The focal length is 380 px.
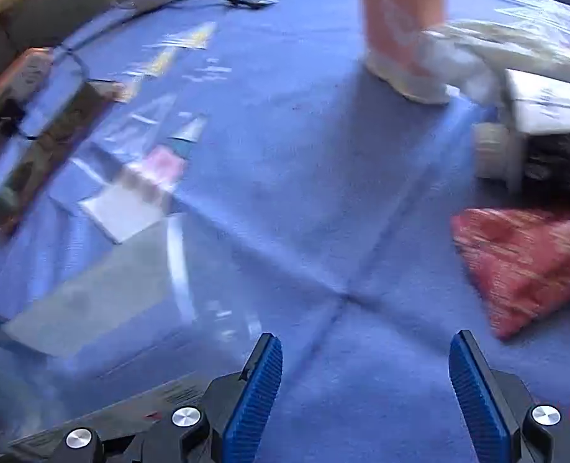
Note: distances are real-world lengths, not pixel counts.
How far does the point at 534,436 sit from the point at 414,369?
2.93 inches

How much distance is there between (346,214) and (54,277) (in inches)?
7.22

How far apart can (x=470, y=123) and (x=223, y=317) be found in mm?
168

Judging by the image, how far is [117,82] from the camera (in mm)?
333

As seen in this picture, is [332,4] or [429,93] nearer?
[429,93]

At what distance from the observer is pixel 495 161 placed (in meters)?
0.152

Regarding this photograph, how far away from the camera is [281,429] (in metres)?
0.134

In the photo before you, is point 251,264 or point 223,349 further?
point 251,264

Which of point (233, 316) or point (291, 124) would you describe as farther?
point (291, 124)

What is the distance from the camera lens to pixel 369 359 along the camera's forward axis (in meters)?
0.140

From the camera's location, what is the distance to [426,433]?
119 mm

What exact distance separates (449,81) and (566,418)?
16.1 cm

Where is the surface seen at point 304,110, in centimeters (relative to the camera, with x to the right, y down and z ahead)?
(1.0, -7.6, 23.3)

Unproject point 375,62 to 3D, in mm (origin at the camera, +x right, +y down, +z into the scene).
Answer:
(55, -111, 228)

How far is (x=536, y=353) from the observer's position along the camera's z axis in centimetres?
12.1

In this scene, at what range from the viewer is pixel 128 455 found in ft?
0.230

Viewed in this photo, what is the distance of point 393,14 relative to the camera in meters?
0.180
